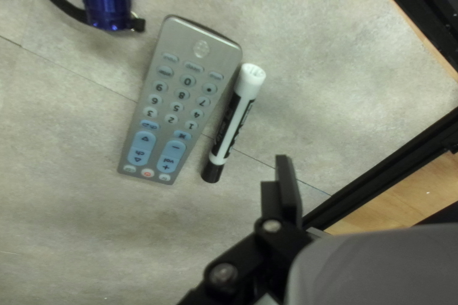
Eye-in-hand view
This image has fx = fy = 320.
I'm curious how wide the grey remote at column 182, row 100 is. 1.9 inches
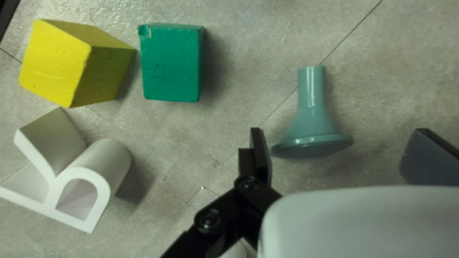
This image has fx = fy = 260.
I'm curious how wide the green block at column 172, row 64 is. 1.3 inches
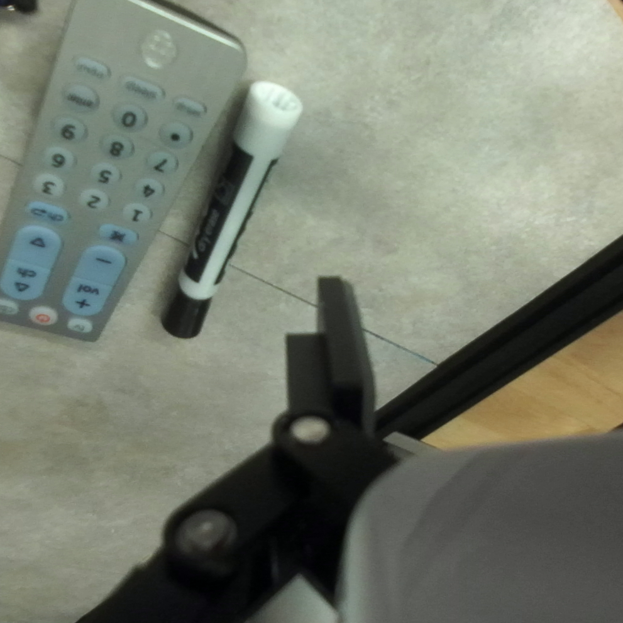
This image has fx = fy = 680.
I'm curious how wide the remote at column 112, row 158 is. 1.9 inches
